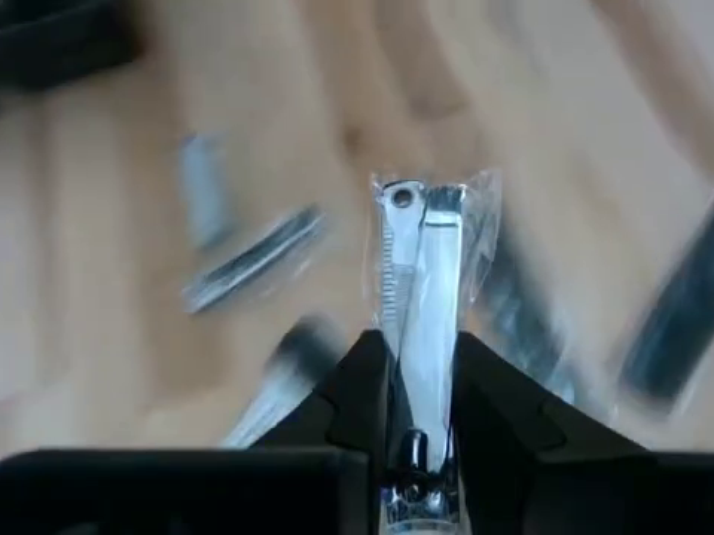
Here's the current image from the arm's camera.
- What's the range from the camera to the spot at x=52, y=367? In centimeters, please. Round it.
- 26 centimetres
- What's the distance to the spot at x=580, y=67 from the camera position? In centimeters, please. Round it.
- 28 centimetres
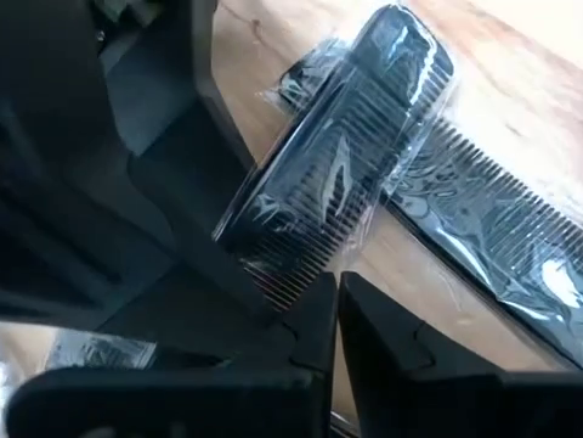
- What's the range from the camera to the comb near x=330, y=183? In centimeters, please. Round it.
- 12 centimetres
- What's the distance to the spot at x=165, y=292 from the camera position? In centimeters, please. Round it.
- 9 centimetres
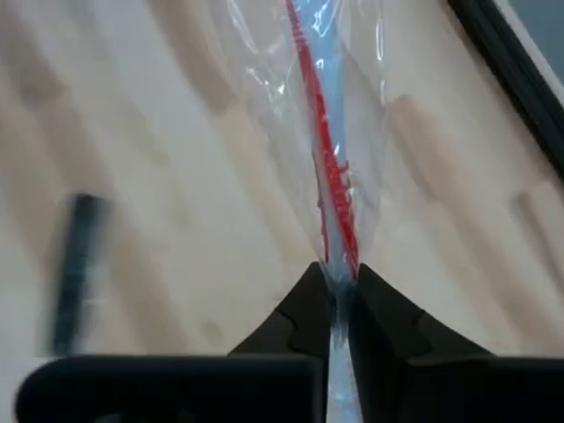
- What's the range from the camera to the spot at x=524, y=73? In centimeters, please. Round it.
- 29 centimetres
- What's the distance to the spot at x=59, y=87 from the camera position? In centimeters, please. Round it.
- 33 centimetres
